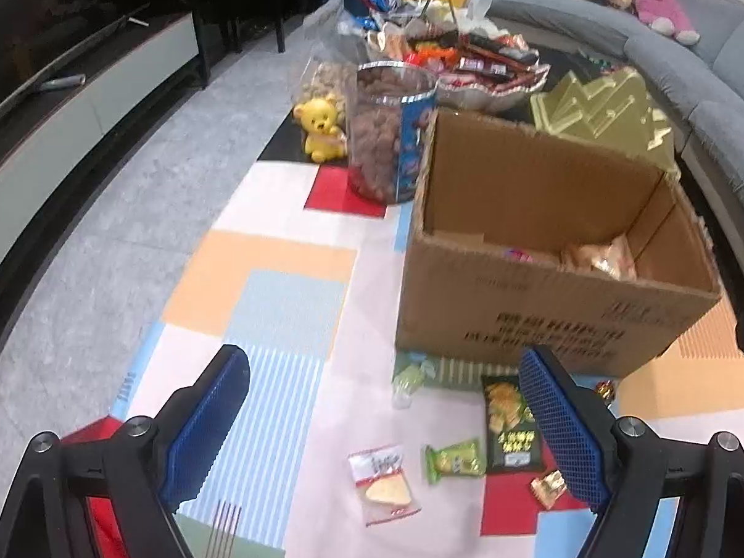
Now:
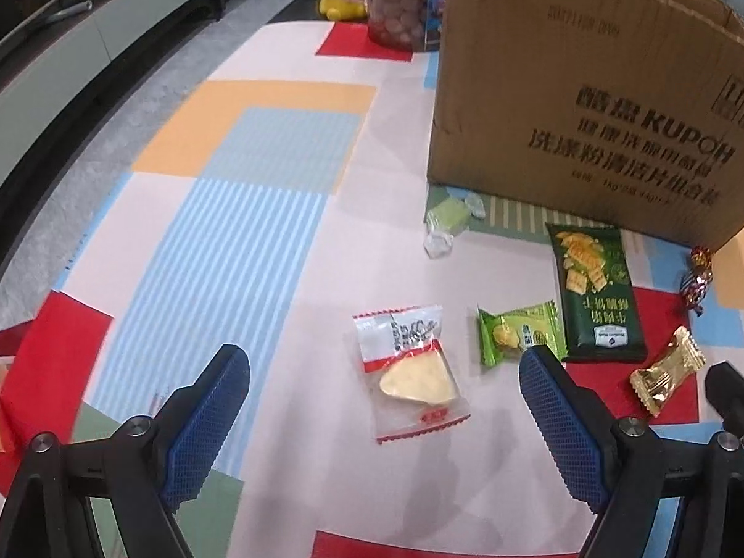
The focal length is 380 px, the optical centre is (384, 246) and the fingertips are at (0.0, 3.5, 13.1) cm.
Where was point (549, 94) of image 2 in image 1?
[478, 316]
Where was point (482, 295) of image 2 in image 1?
[430, 435]
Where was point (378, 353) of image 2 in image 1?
[363, 476]
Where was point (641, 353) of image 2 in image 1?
[540, 467]
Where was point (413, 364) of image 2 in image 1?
[385, 482]
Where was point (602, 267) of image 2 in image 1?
[517, 410]
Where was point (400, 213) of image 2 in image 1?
[375, 375]
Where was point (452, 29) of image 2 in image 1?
[410, 284]
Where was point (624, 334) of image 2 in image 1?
[527, 457]
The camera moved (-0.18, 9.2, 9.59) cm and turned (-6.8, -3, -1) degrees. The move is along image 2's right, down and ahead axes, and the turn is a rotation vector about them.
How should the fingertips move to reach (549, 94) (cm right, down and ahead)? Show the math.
Same point in image 1: (478, 316)
Lens distortion: too large to triangulate
Depth by eye ≈ 15.9 cm
Right of the camera ≈ 7.9 cm
Down from the camera ≈ -7.2 cm
From the fingertips = (right, down, depth) - fingertips = (7.9, -7.2, 15.9) - (0.0, 3.5, 13.1) = (7.9, -10.7, 2.8) cm
Between the fingers? no
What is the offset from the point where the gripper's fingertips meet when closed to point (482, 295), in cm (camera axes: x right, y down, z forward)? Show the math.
Same point in image 1: (430, 435)
Lens distortion: too large to triangulate
Depth by eye ≈ 19.5 cm
Right of the camera ≈ 5.2 cm
Down from the camera ≈ 2.6 cm
From the fingertips = (right, down, depth) - fingertips = (5.2, 2.6, 19.5) - (0.0, 3.5, 13.1) = (5.2, -0.9, 6.4) cm
Between the fingers? no
